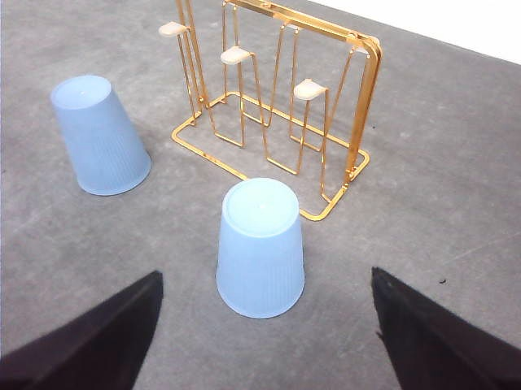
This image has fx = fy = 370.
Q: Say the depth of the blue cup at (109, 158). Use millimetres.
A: about 386 millimetres
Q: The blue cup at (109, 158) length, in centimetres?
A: about 12.6 centimetres
